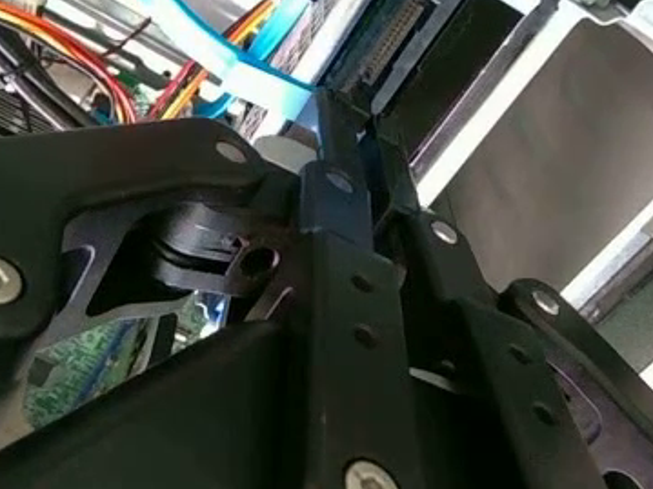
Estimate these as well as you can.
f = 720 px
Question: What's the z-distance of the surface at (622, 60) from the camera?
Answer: 22.8 centimetres

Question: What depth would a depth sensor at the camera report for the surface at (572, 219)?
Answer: 21.8 centimetres

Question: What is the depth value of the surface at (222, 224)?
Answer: 10.8 centimetres

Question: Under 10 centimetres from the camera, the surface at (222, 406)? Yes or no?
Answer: yes

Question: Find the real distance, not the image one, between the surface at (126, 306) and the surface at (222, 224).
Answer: 1.9 centimetres

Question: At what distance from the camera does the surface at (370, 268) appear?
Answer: 9.8 centimetres

